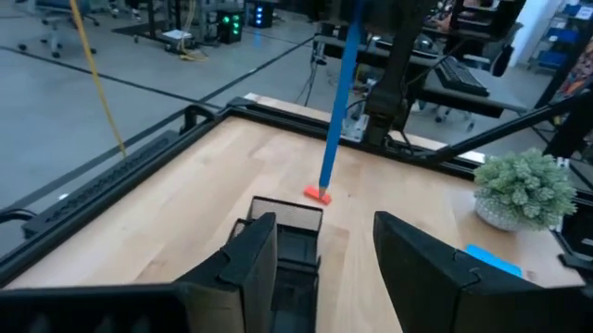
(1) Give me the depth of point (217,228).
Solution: 43.6 centimetres
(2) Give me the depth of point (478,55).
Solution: 266.9 centimetres
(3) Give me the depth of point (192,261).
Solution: 38.3 centimetres
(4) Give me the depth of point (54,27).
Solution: 317.3 centimetres
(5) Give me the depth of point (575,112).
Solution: 55.8 centimetres
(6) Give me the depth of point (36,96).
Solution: 236.7 centimetres
